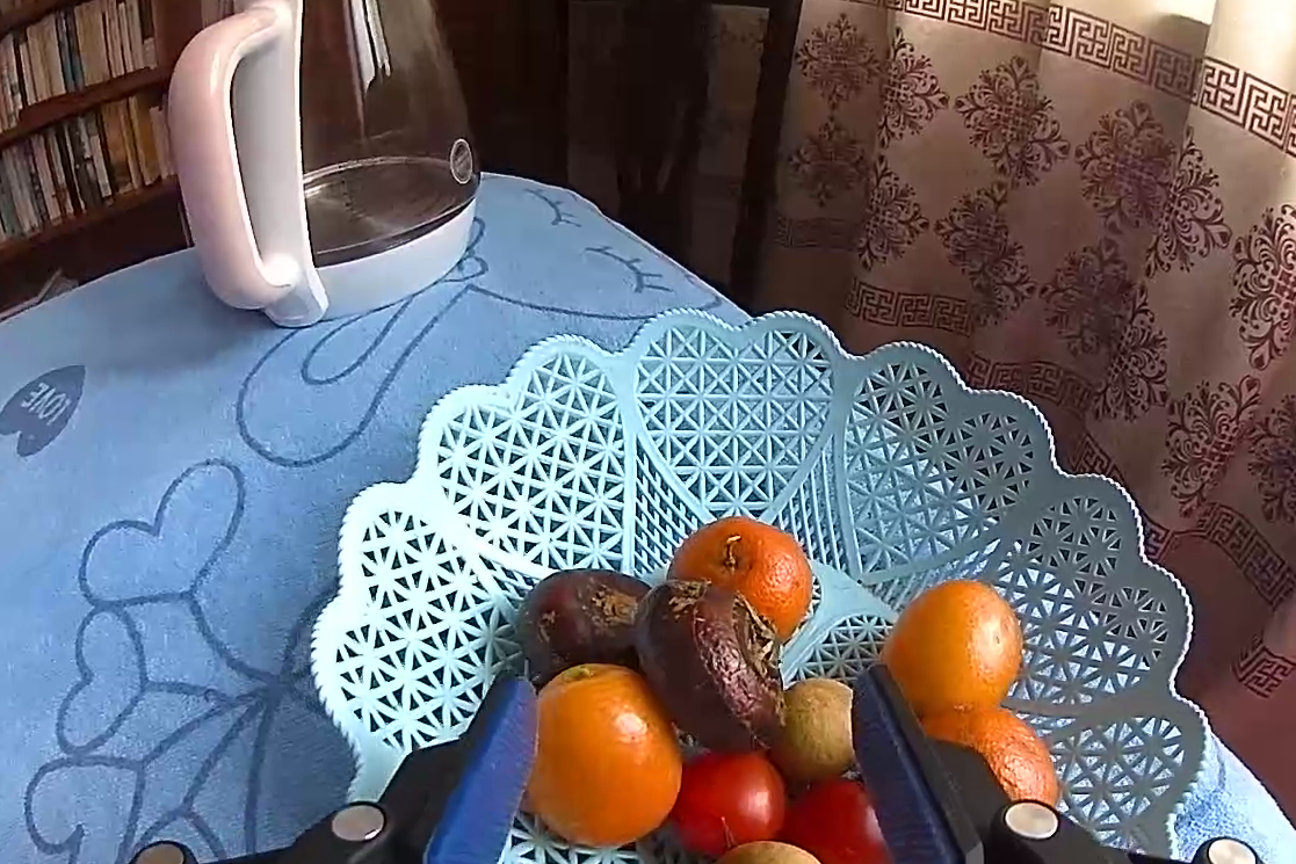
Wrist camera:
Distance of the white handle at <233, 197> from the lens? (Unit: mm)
About 222 millimetres

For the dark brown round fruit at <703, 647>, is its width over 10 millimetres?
Yep

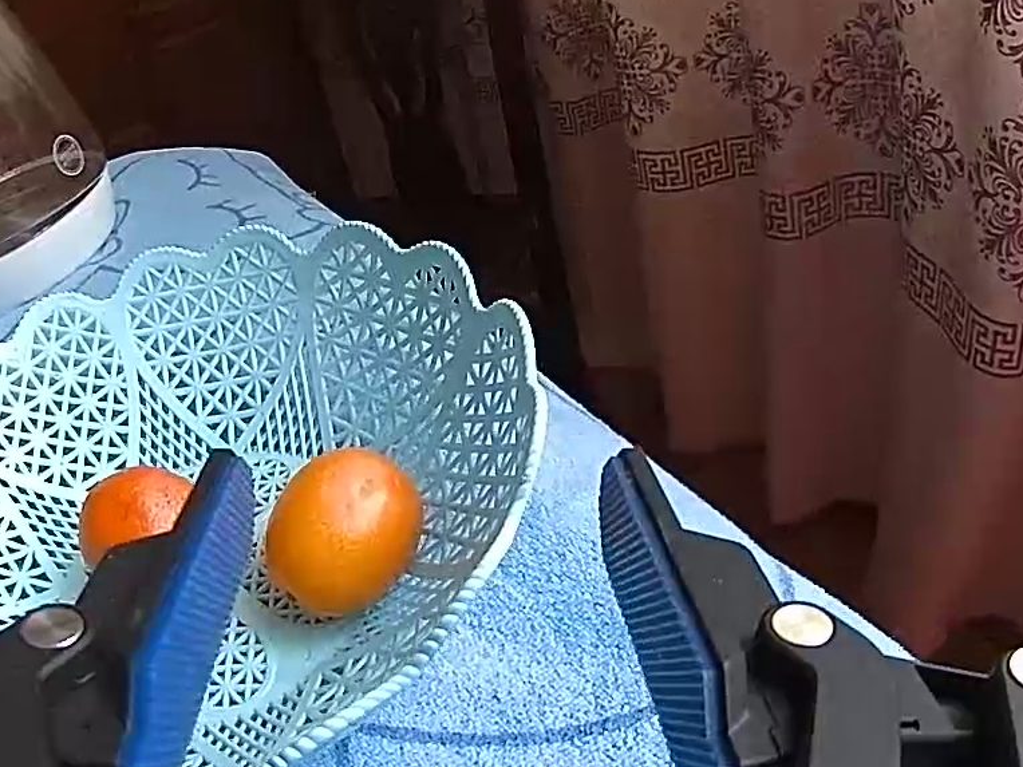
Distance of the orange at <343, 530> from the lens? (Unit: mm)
About 191 millimetres

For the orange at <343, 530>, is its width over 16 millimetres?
Yep

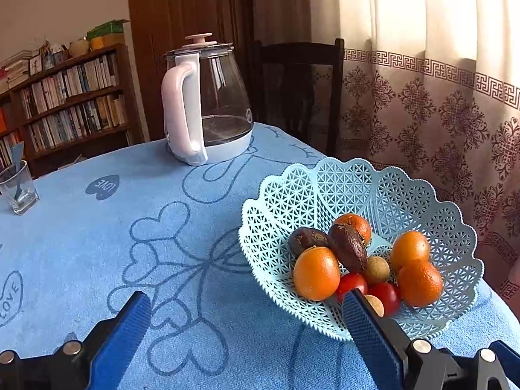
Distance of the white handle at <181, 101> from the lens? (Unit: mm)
About 301 millimetres

